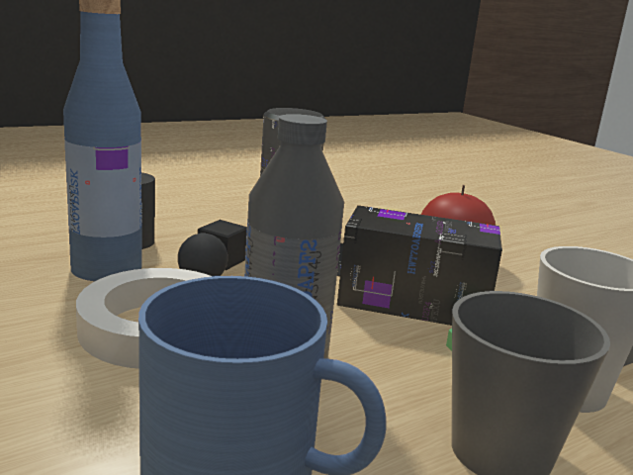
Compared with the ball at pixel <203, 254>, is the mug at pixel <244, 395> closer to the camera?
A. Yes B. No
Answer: A. Yes
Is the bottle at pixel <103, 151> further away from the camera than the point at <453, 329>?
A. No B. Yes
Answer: B. Yes
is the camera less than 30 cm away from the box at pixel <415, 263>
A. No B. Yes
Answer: A. No
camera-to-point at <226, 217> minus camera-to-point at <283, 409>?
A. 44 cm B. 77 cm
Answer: A. 44 cm
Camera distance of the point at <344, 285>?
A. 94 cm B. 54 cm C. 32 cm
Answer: B. 54 cm
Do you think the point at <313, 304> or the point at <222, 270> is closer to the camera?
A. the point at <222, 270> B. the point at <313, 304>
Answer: B. the point at <313, 304>
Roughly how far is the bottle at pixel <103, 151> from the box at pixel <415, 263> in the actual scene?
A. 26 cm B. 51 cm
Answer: A. 26 cm
